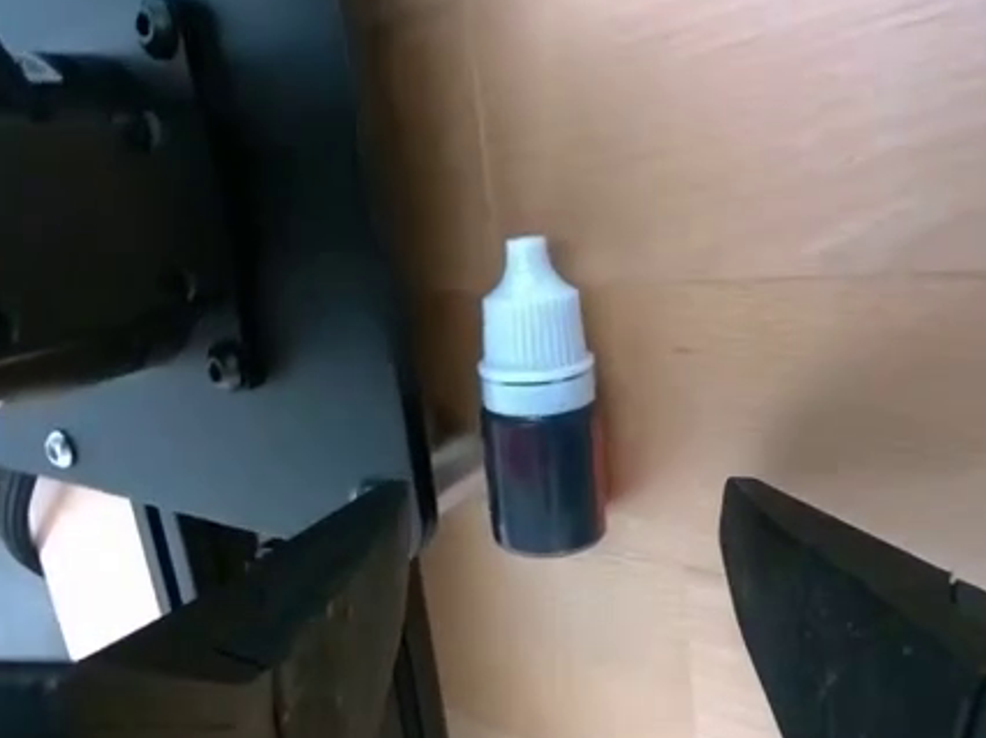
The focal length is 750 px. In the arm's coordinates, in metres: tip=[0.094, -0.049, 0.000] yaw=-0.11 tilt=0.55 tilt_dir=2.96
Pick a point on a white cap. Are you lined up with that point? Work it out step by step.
White cap: pixel (533, 329)
Going straight down, the gripper lands at: (564, 492)
Error right in the picture: about -0.007 m
Error up in the picture: about 0.024 m
Picture right, in the arm's axes = (cos(yaw), sin(yaw)) = (cos(-0.11), sin(-0.11)) = (0.994, -0.110)
Picture up, in the arm's axes = (-sin(yaw), cos(yaw)) = (0.110, 0.994)
Move = error right * picture right + error up * picture up = -0.007 * (0.994, -0.110) + 0.024 * (0.110, 0.994) = (-0.004, 0.025) m
Target = tip + move = (0.094, -0.049) + (-0.004, 0.025) = (0.090, -0.024) m
Distance to move = sqrt((-0.004)^2 + 0.025^2) = 0.025 m
Lined up (within 0.02 m)? 0.025 >= 0.02, so no
